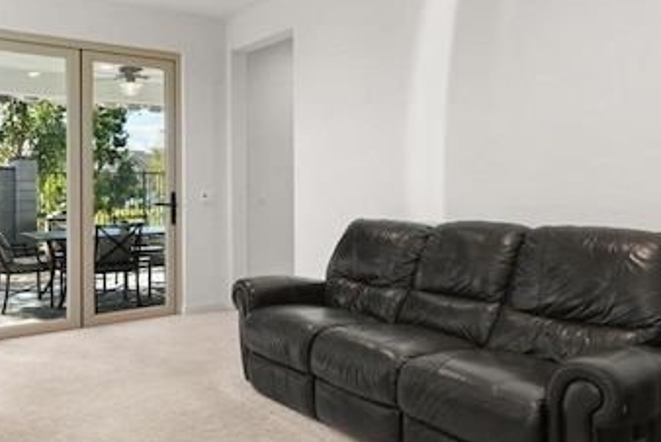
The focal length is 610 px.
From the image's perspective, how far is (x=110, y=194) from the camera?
16.2 feet

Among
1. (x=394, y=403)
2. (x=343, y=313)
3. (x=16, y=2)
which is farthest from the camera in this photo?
(x=16, y=2)

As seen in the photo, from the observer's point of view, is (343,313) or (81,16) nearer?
(343,313)

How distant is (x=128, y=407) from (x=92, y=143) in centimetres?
253

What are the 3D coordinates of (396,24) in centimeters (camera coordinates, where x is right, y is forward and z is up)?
(40, 400, 126)

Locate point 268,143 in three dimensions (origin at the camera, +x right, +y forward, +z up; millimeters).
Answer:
(-615, 5840, 744)

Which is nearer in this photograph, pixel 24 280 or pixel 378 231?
pixel 378 231

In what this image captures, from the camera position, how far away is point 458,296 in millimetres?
3109

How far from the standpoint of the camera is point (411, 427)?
244 cm

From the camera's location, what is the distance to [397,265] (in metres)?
3.41

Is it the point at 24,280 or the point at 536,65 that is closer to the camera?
the point at 536,65

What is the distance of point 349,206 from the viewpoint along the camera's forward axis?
437 centimetres

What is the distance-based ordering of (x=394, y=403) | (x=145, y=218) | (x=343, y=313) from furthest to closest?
(x=145, y=218) > (x=343, y=313) > (x=394, y=403)

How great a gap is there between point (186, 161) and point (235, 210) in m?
0.65

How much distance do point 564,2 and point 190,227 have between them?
139 inches

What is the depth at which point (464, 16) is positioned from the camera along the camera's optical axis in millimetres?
3590

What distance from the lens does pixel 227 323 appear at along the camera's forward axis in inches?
199

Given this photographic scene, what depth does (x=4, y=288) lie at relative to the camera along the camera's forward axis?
4432mm

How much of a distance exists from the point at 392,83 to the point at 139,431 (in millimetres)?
2615

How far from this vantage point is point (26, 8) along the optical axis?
14.3 ft

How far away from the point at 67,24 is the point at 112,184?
1319 millimetres

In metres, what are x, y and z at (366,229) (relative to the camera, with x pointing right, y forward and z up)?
(0.20, 3.67, -0.05)

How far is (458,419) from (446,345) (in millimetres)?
505
